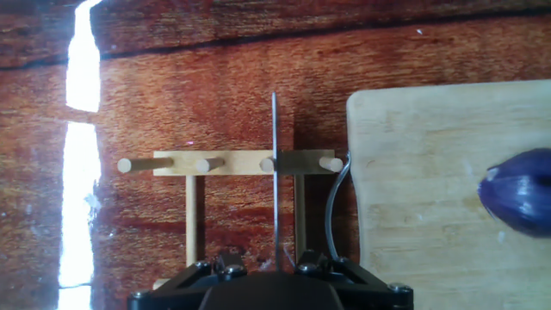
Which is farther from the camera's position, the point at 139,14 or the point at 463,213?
the point at 139,14

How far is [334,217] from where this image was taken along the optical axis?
345 mm

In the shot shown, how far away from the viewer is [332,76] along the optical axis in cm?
35.0

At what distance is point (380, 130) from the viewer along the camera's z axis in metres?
0.332

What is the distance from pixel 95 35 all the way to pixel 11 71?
0.082 m

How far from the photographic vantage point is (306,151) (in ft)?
1.103

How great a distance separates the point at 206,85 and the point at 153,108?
2.01 inches

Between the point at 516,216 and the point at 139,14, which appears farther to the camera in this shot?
the point at 139,14

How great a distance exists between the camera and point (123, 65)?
351 millimetres

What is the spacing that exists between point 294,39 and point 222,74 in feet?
0.238

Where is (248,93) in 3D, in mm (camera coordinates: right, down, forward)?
(-27, -52, 350)

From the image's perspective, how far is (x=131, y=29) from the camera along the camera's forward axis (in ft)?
1.154

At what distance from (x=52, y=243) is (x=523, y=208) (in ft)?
1.302

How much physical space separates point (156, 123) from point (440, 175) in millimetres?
251

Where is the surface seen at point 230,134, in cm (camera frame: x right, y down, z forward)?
(-4.3, -1.5, 34.8)

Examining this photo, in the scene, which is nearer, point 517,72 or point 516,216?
point 516,216

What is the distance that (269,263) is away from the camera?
34.4 centimetres

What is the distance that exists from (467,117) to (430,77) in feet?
0.158

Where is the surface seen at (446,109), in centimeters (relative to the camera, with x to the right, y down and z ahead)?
(14.4, -3.5, 33.3)

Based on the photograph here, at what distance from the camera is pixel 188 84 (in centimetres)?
35.0

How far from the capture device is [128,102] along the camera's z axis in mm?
350
